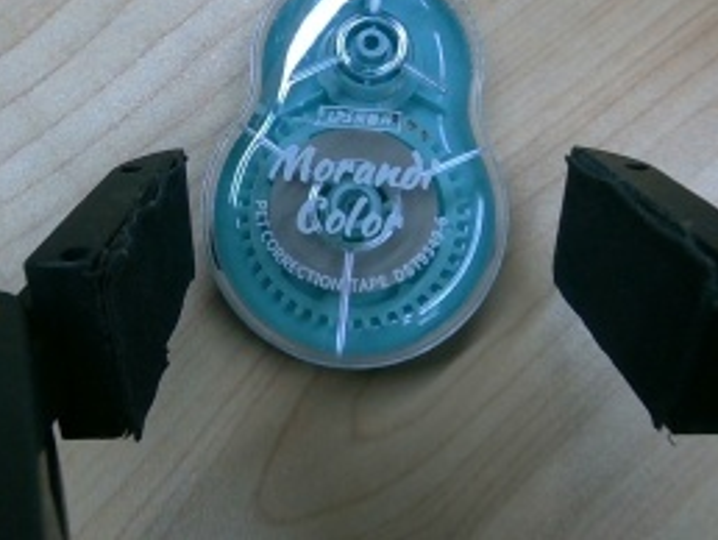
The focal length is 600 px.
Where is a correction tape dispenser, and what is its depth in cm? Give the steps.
Location: (357, 135)
Edge pixels: (218, 152), (476, 97)
Apparent size = sqrt((476 - 218)^2 + (152 - 97)^2) = 264 px
Physical size: about 4.7 cm
Depth = focal length * physical size / apparent size = 600 * 4.7 / 264 = 10.7 cm
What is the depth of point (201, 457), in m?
0.107
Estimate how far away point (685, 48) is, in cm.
11.9
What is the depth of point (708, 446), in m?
0.107
